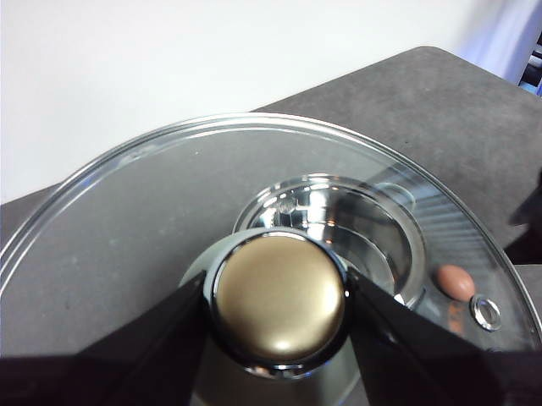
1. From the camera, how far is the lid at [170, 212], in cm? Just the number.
60.1
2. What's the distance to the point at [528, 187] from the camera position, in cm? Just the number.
70.2
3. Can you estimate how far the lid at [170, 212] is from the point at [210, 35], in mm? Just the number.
358
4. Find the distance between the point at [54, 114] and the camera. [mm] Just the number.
661
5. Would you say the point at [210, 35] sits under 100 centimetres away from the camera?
Yes.
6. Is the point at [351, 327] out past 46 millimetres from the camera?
Yes.
